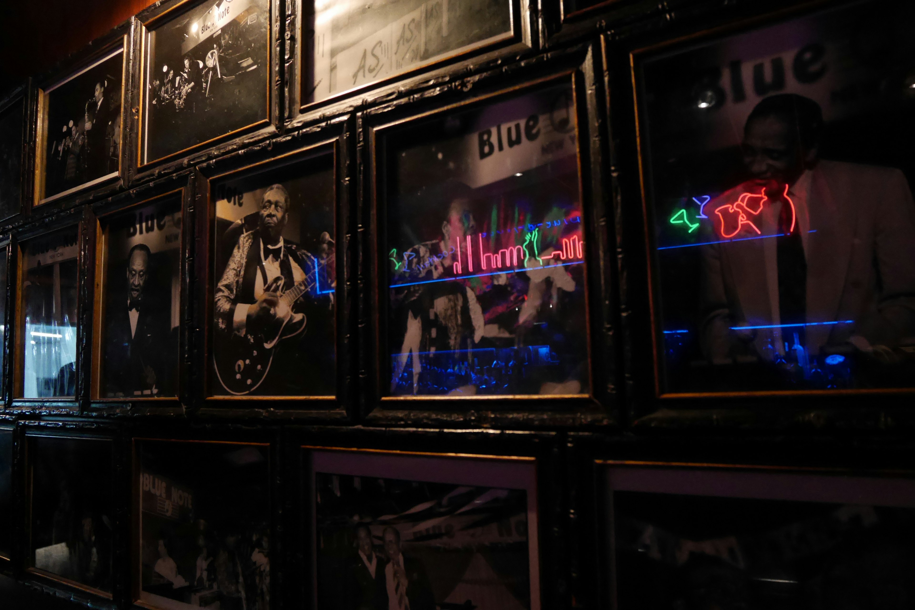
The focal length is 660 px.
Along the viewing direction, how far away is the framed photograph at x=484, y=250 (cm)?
Approximately 113.5 cm.
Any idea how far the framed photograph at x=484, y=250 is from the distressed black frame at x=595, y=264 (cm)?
20.3 cm or so.
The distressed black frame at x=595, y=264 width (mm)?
Approximately 401 mm.
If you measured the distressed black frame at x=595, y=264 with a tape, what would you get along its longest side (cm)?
It's about 56.5 cm long.
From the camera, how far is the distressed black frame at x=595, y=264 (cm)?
Around 102.7 cm.
